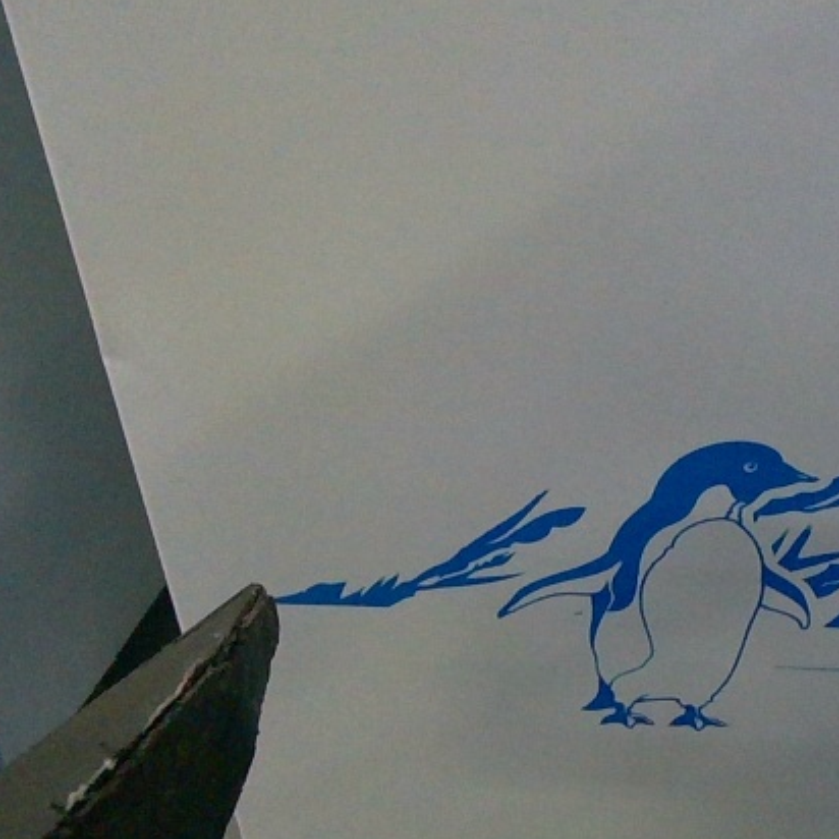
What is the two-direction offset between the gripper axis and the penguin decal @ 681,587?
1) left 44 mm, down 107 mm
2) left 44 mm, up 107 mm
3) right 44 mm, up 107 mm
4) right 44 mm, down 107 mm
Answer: 4) right 44 mm, down 107 mm
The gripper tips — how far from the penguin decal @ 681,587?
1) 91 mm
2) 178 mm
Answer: 2) 178 mm
